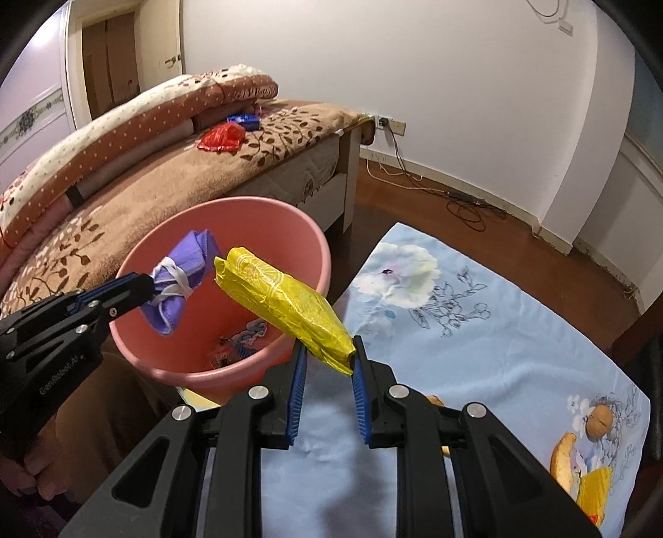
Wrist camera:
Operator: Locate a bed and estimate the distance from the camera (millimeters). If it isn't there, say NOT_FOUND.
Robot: (137, 195), 332 mm
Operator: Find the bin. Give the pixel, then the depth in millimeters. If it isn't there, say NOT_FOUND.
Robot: (298, 232), 264 mm
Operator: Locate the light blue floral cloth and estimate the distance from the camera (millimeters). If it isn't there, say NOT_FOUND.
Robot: (477, 331), 212 mm
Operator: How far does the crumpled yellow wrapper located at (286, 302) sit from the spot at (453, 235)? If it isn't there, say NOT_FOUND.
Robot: 1184 mm
